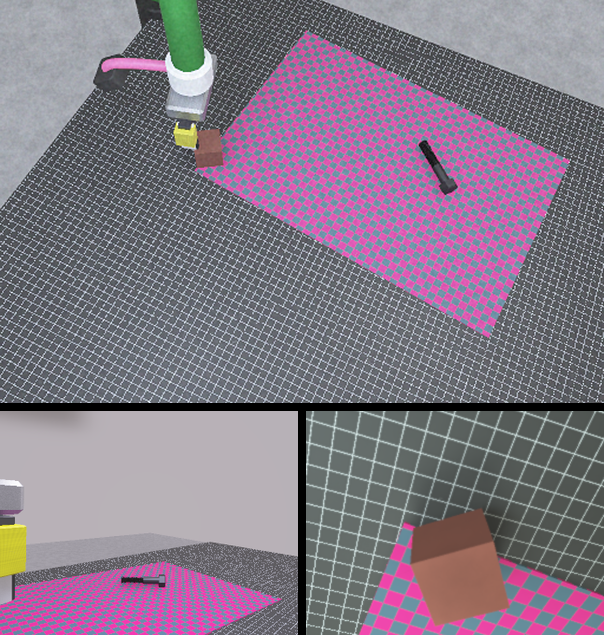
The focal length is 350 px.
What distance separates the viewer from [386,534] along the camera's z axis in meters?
0.213

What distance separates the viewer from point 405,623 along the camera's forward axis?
240mm

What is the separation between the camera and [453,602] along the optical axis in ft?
0.599

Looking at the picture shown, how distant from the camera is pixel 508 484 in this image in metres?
0.206

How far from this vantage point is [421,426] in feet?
0.621

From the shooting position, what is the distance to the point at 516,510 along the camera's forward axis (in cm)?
21.3

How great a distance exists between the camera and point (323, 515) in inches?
8.07
